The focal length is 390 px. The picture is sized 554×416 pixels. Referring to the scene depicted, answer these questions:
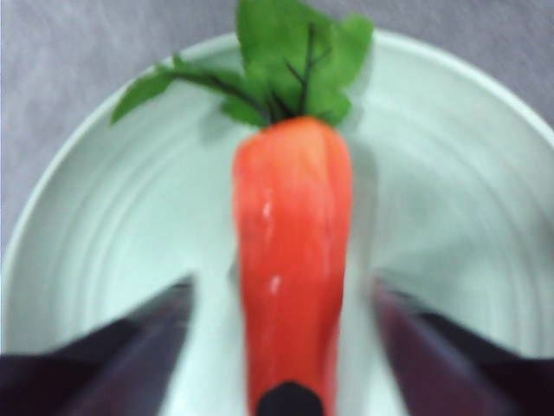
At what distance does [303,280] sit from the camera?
0.107m

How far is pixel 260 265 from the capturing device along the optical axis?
0.110 meters

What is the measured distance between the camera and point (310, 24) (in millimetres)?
123

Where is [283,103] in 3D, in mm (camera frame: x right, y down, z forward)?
(0, -33, 125)

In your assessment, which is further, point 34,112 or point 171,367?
point 34,112

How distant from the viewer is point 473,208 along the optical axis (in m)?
0.138

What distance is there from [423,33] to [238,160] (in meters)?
0.095

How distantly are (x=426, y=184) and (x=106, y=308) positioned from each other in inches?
5.26

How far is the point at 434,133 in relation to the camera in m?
0.145

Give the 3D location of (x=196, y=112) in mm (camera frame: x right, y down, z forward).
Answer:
(-37, -40, 165)

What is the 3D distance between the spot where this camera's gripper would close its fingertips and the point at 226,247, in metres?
0.031

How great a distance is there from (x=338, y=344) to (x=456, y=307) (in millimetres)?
42

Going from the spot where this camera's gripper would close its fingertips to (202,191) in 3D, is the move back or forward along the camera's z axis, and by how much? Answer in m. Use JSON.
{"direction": "forward", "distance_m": 0.026}

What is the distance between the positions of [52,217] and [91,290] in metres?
0.034

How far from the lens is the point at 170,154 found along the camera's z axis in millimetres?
166

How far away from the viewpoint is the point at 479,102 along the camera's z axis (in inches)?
5.11

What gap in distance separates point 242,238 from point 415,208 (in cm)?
6.6

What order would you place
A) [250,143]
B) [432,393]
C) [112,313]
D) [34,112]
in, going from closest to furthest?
1. [432,393]
2. [250,143]
3. [112,313]
4. [34,112]

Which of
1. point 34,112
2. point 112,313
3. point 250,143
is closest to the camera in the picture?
point 250,143

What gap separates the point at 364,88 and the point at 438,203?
0.166 ft

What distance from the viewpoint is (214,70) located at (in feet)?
0.436

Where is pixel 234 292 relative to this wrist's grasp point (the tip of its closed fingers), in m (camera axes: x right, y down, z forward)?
(-0.019, 0.007, 0.015)

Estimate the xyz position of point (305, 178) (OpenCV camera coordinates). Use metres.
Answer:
(0.006, -0.008, 0.109)

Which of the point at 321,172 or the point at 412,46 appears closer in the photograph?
the point at 321,172

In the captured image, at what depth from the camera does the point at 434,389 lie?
9.2 cm

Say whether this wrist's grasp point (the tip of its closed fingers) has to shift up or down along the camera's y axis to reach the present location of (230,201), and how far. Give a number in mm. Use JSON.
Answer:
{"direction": "up", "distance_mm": 28}
